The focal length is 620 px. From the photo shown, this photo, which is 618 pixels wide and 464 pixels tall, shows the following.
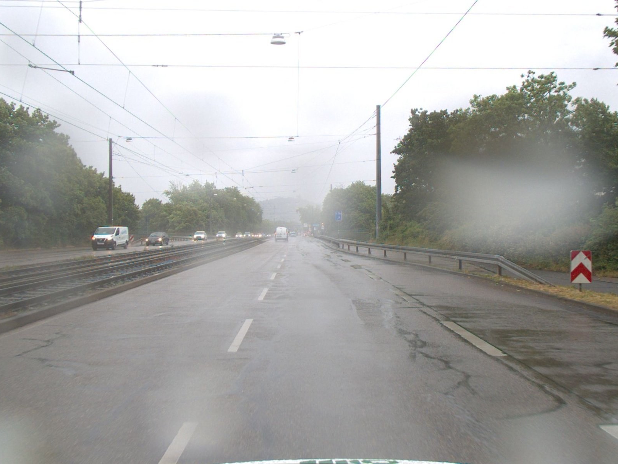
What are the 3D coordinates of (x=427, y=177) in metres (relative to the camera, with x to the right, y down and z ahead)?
(9.35, -4.08, 48.99)

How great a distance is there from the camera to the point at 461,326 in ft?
34.6

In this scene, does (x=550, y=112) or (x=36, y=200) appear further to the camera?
(x=36, y=200)

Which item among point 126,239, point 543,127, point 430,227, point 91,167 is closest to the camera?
point 543,127

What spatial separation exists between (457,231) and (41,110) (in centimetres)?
4396

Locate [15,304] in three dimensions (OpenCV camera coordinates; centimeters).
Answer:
(-626, 146, 1340)

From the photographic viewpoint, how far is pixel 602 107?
1158 inches

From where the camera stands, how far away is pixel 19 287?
1670cm

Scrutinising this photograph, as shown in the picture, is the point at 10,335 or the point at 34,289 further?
the point at 34,289

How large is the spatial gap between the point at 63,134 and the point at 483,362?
6659cm

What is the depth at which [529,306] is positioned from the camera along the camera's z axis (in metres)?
15.4

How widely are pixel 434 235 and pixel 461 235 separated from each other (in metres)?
5.58

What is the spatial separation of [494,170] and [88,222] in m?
43.6

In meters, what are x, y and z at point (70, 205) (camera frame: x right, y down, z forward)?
(-22.38, -2.31, 58.67)

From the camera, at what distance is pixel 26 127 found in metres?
54.6

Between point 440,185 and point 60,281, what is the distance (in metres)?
34.7

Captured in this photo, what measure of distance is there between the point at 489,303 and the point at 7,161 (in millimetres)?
48040

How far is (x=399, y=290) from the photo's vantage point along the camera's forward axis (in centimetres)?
1655

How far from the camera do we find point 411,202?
48.1 m

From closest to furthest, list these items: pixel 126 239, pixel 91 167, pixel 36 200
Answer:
pixel 36 200
pixel 126 239
pixel 91 167

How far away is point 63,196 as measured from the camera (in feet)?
188

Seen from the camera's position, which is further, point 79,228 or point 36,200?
point 79,228

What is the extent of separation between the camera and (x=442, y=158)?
47305 mm
